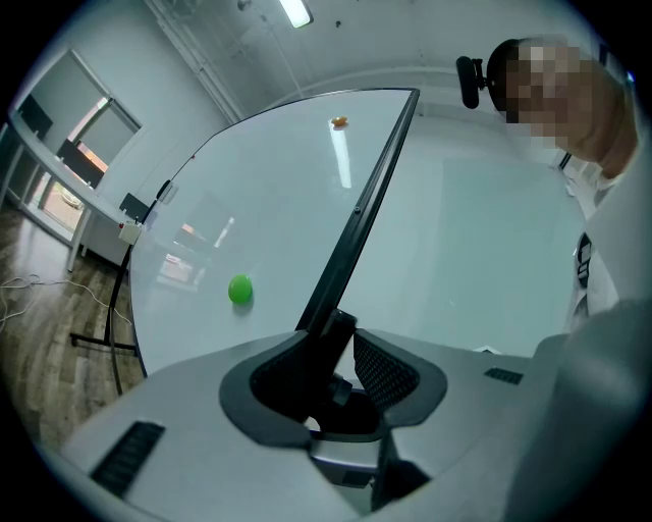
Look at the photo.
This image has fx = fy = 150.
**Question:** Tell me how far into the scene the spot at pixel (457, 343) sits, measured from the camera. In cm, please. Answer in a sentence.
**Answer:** In camera coordinates, the spot at pixel (457, 343) has a depth of 48.8 cm.

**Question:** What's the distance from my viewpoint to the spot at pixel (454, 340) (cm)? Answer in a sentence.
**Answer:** The camera sees the spot at pixel (454, 340) at a depth of 49.9 cm.

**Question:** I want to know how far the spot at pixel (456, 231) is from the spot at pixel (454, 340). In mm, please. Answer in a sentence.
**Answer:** The spot at pixel (456, 231) and the spot at pixel (454, 340) sit about 543 mm from each other.

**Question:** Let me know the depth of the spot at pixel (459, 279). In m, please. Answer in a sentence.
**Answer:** Looking through the camera, the spot at pixel (459, 279) is about 0.587 m away.

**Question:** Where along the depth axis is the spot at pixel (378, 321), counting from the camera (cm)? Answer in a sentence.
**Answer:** The estimated depth of the spot at pixel (378, 321) from the camera is 65.9 cm.

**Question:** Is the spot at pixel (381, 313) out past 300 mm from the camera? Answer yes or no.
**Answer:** yes

